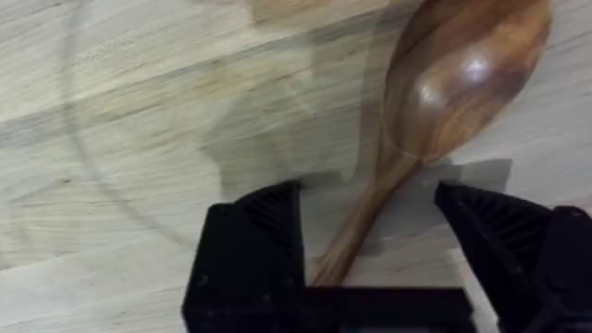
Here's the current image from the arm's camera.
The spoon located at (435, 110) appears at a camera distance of 163 mm.
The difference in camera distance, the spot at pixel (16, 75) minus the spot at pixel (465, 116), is 29 mm.
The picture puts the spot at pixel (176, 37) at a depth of 185 mm.
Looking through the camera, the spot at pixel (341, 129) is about 201 mm away.
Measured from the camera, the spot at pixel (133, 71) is 192 mm away.
